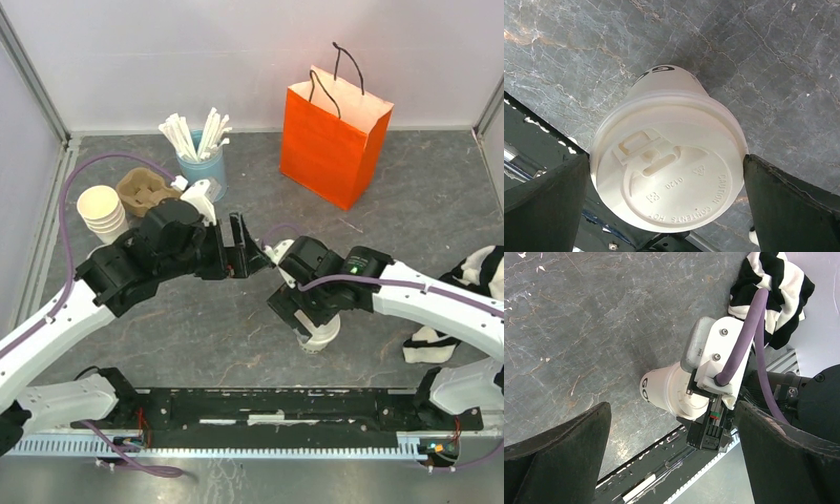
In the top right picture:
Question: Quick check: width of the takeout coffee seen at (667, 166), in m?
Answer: 0.080 metres

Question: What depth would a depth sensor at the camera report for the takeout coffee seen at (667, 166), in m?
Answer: 0.140 metres

